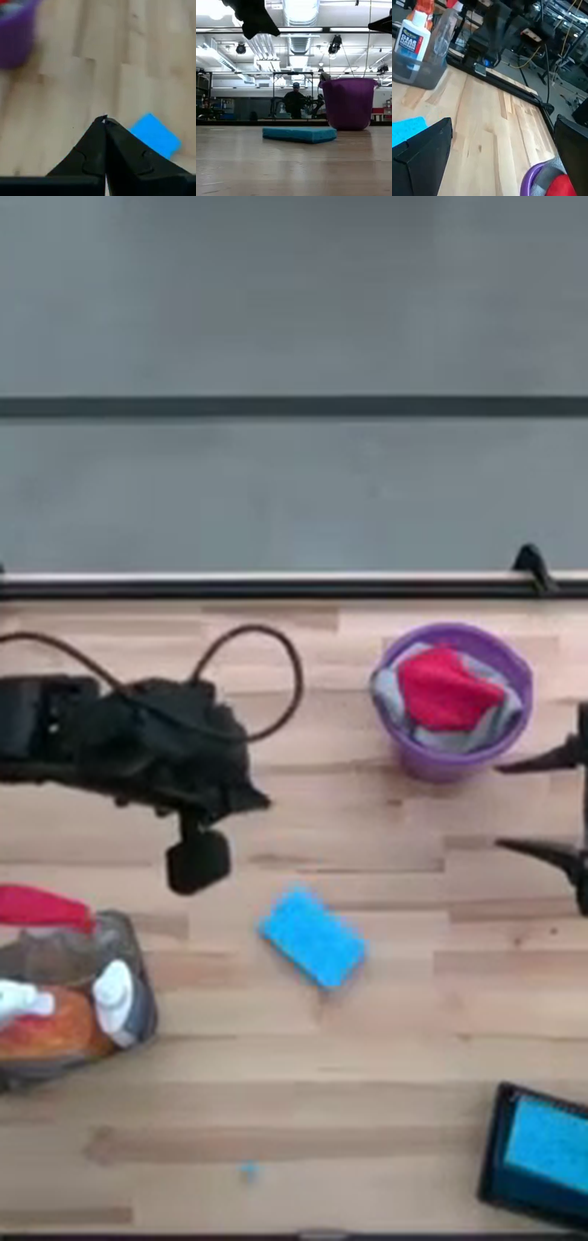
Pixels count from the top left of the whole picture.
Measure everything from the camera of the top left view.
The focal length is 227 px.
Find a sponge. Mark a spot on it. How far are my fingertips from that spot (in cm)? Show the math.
Where the fingertips would meet: pixel (103, 128), depth: about 11.0 cm
Sponge: pixel (155, 134), depth: about 31.0 cm
Forward = object depth - fingertip depth = 31.0 - 11.0 = 20.0 cm
Right of the fingertips: about 8.9 cm
Down from the fingertips: about 4.5 cm
Straight-line distance = sqrt(forward^2 + right^2 + down^2) = sqrt(20.0^2 + 8.9^2 + 4.5^2) = 22.3 cm
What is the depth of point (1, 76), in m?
0.351
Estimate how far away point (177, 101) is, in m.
0.355
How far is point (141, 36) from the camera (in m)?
0.409
